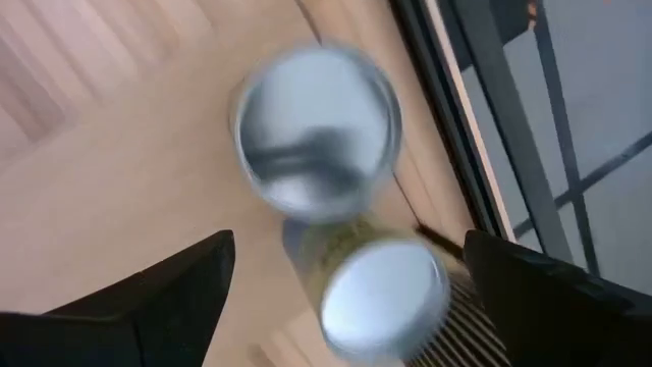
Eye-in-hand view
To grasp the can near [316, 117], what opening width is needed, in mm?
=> 81 millimetres
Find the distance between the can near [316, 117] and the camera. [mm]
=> 148 millimetres
